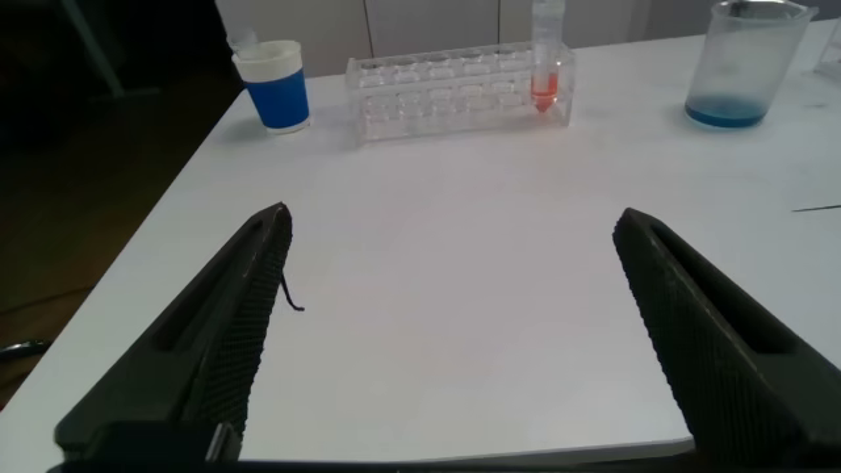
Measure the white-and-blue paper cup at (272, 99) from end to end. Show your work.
Real span ≈ 10.8 cm
Opposite edges: (265, 42), (277, 132)
Span in pixels = sqrt((277 - 265)^2 + (132 - 42)^2) = 91 px
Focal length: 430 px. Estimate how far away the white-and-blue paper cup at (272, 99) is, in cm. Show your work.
Distance = focal length * real span / span in pixels = 430 * 10.8 / 91 = 51.0 cm
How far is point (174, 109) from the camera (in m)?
2.62
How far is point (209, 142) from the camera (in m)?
0.52
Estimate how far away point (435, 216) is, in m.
0.37
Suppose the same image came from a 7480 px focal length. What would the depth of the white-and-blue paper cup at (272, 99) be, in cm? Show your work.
Distance = focal length * real span / span in pixels = 7480 * 10.8 / 91 = 887.7 cm
